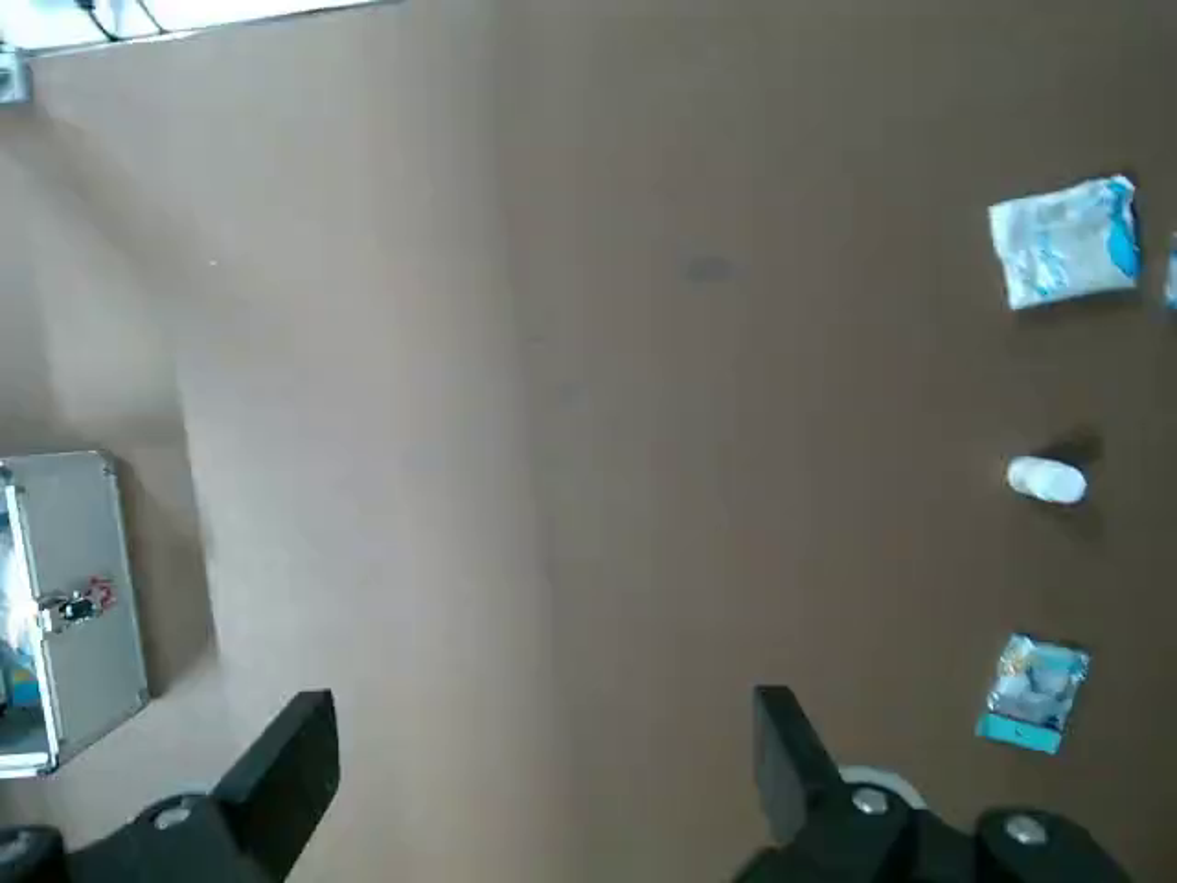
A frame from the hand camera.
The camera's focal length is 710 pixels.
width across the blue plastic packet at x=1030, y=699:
7.4cm.
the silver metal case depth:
58.5cm.
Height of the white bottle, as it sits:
5.9cm.
